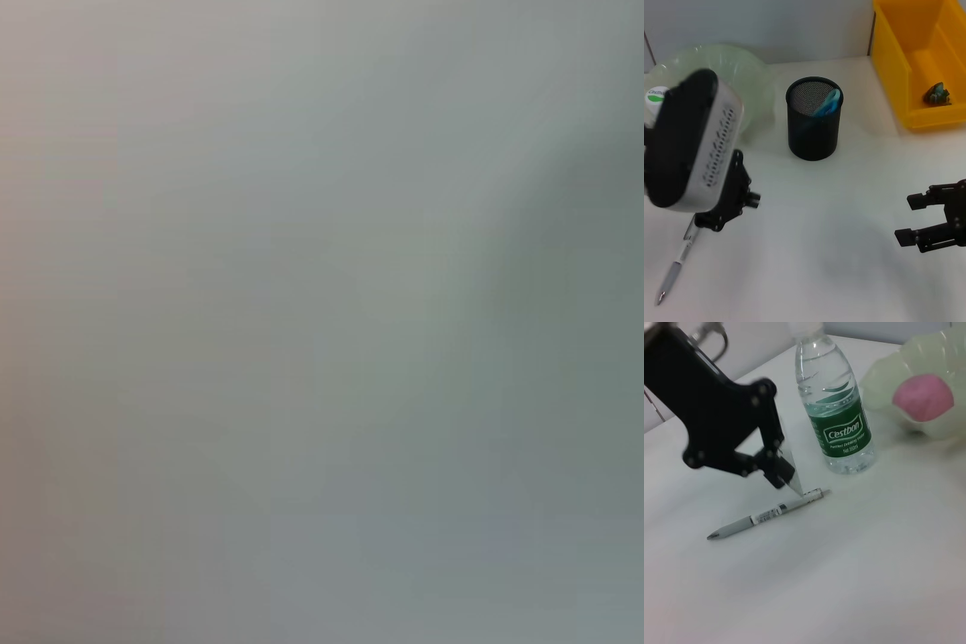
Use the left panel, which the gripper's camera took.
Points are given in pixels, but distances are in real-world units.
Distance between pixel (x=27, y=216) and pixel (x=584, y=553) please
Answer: 184 mm
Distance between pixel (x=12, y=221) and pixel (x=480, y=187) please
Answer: 137 mm
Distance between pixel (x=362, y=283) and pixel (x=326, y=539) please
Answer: 62 mm
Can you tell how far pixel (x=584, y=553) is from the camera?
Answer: 306 mm
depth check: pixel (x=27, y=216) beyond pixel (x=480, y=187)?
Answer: yes
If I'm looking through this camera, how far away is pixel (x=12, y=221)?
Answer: 406 mm
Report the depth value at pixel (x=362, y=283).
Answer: 350 mm
